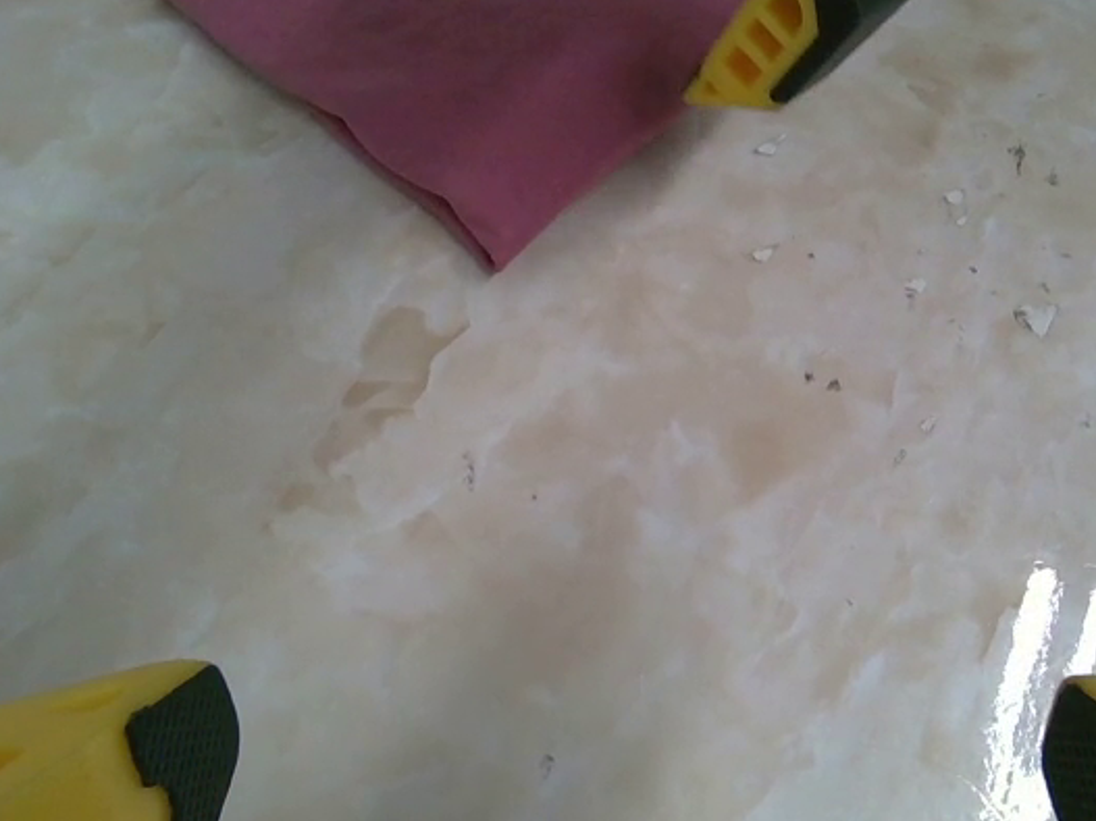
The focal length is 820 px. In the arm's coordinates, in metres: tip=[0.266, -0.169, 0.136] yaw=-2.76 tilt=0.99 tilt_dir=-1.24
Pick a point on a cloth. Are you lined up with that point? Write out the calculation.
Cloth: pixel (496, 82)
Going straight down, the gripper lands at: (599, 804)
Gap right in the image ~ -0.046 m
Gap up in the image ~ 0.243 m
Image right, in the arm's axes = (cos(yaw), sin(yaw)) = (cos(-2.76), sin(-2.76)) = (-0.928, -0.372)
Image up, in the arm's axes = (-sin(yaw), cos(yaw)) = (0.372, -0.928)
Move = gap right * image right + gap up * image up = -0.046 * (-0.928, -0.372) + 0.243 * (0.372, -0.928) = (0.133, -0.208) m
New position = tip + move = (0.266, -0.169) + (0.133, -0.208) = (0.399, -0.377) m
Length of the move = sqrt(0.133**2 + (-0.208)**2) = 0.247 m
Lined up (within 0.02 m)? 0.247 >= 0.02, so no
